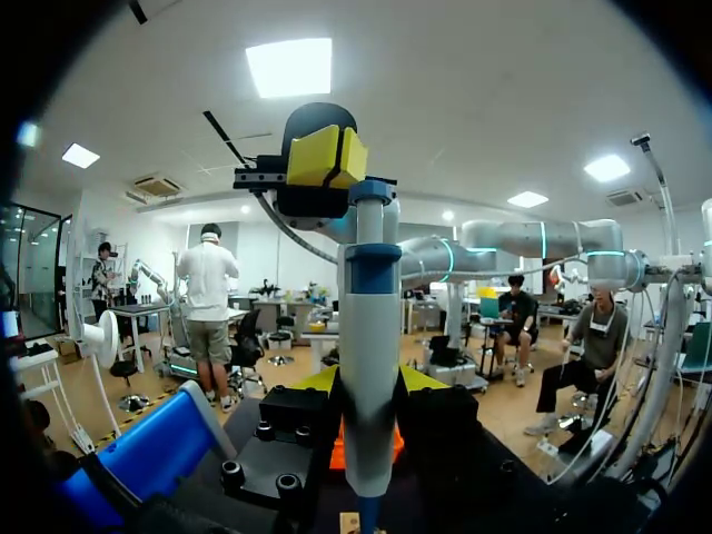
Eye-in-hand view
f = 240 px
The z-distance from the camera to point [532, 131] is 160 centimeters.
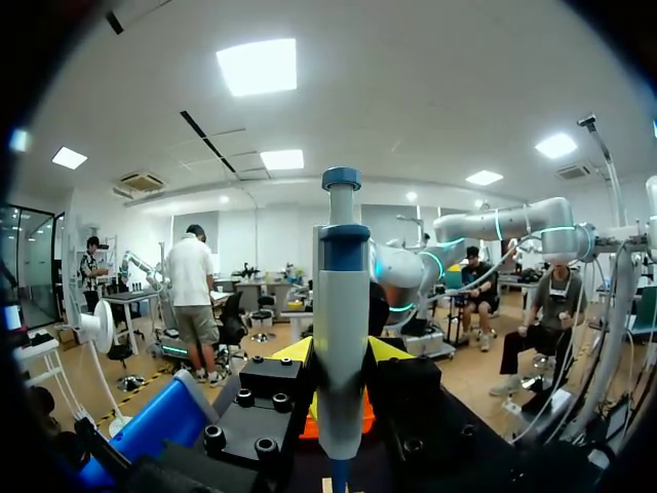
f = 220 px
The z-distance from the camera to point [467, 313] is 234 centimeters.
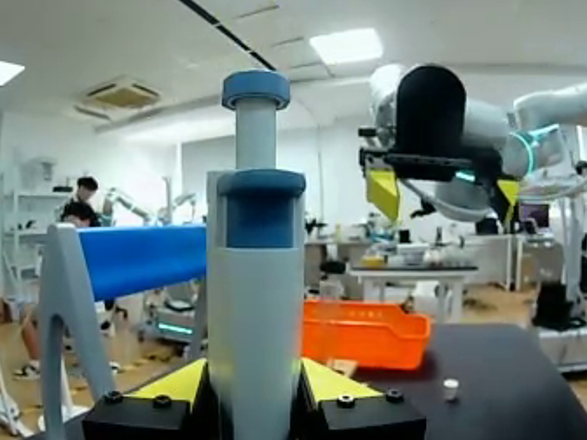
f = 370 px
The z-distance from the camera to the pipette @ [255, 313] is 9 centimeters.
